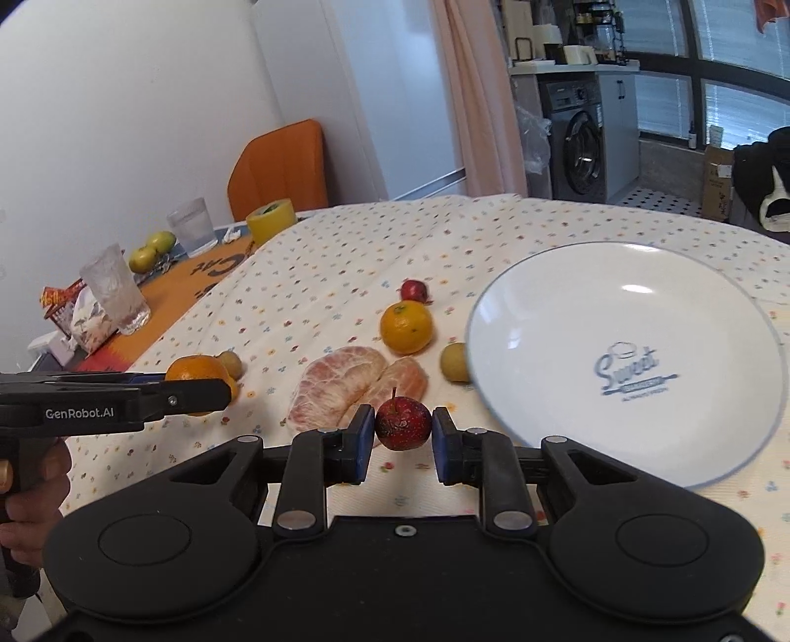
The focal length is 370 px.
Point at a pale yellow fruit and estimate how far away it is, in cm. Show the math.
Pixel: (455, 362)
Endpoints: (450, 343), (457, 383)
Size in the image = √((457 − 450)² + (383 − 343)²) = 41 px
Real size ≈ 2.6 cm
Distance from the camera = focal length × real size ÷ size in the image = 370 × 2.6 ÷ 41 = 23.5 cm
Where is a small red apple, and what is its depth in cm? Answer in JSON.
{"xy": [403, 423], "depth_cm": 12.9}
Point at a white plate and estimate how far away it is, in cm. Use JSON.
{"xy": [691, 301], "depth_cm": 20.8}
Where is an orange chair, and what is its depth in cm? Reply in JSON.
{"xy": [279, 168], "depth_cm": 110.6}
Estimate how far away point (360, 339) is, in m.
0.30
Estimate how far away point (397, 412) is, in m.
0.13
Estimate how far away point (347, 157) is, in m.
1.02
